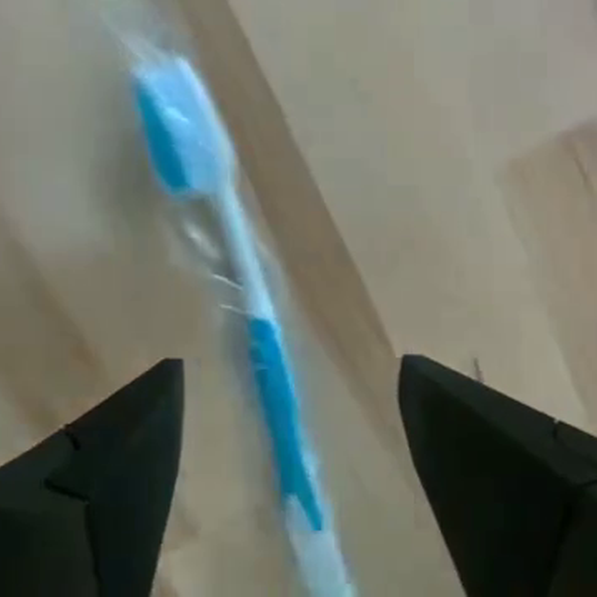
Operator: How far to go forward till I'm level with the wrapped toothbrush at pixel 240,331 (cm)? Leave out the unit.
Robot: 3.6
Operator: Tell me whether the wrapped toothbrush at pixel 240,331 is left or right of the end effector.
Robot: left
